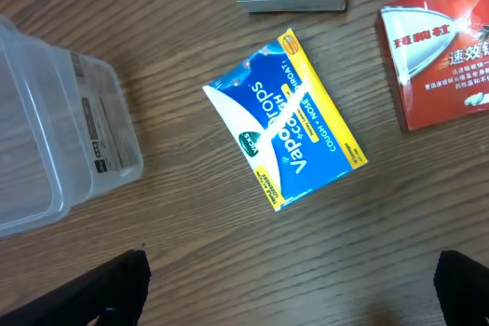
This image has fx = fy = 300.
If the gripper were to line up with the container at [68, 154], would it shift left or right? Answer: Left.
Along the line the hand is pointing, how far ahead of the fingertips does the container at [68, 154] lie? Report lengths in inches. Answer: 4 inches.
